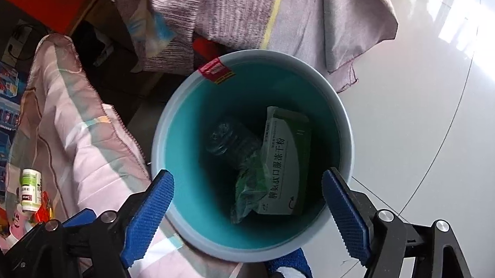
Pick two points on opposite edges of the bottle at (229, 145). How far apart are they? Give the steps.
True size ≈ 5.8 cm
Endpoints: (220, 157), (245, 127)
Apparent size = √((245 - 220)² + (157 - 127)²) = 39 px
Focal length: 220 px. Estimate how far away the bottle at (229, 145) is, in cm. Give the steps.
Depth = focal length × true size / apparent size = 220 × 5.8 / 39 = 32.7 cm
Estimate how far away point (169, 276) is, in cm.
15.7
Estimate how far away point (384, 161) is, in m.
0.53
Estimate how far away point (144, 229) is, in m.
0.08
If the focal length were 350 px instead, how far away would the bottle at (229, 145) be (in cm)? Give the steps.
Depth = focal length × true size / apparent size = 350 × 5.8 / 39 = 52.1 cm
